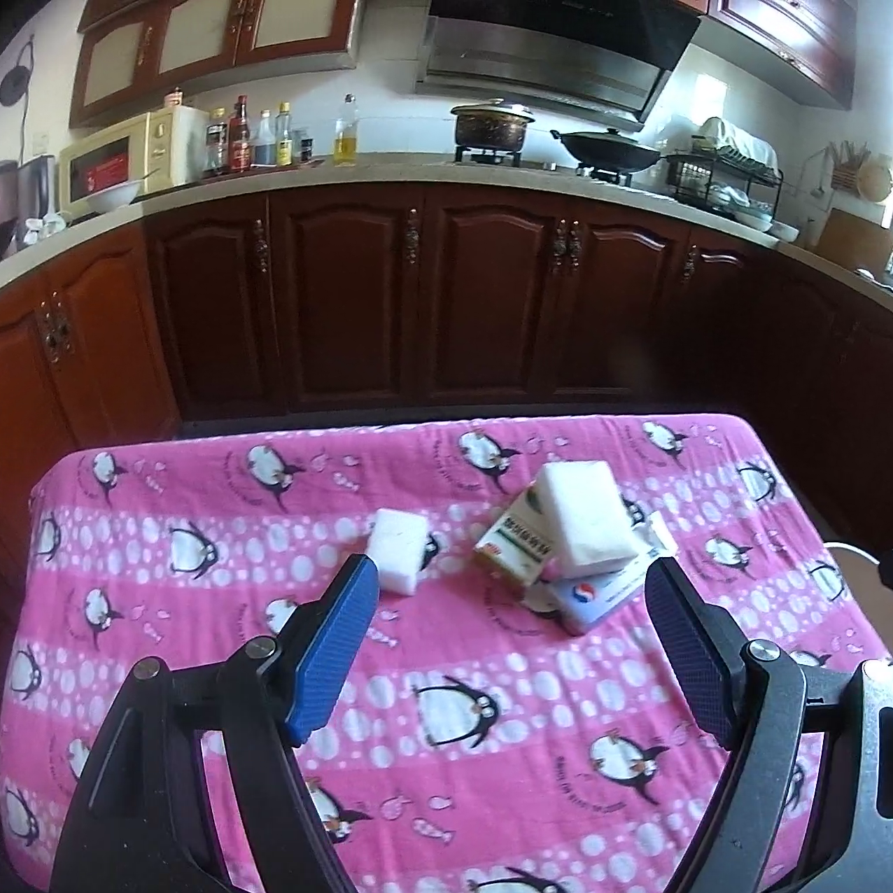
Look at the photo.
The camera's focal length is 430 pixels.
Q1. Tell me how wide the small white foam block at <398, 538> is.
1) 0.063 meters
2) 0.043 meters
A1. 2) 0.043 meters

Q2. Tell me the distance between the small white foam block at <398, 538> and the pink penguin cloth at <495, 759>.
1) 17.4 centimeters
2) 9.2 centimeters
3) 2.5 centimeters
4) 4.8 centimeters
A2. 1) 17.4 centimeters

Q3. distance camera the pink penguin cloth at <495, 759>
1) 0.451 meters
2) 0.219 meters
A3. 2) 0.219 meters

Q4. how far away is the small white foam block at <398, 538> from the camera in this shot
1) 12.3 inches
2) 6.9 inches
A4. 1) 12.3 inches

